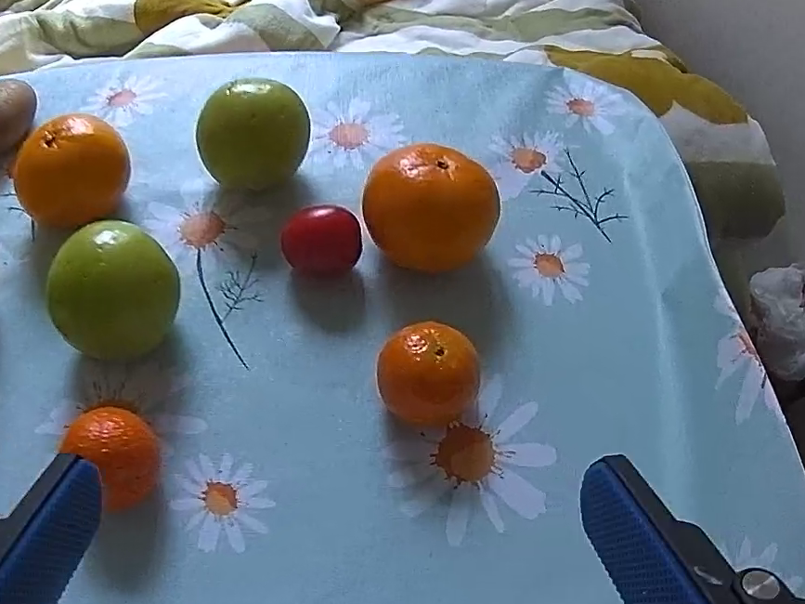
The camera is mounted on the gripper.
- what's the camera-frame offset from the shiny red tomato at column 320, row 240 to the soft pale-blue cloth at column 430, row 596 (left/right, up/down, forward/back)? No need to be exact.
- Right 2 inches, down 5 inches, back 2 inches
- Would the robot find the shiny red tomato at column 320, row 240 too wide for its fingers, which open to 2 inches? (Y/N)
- N
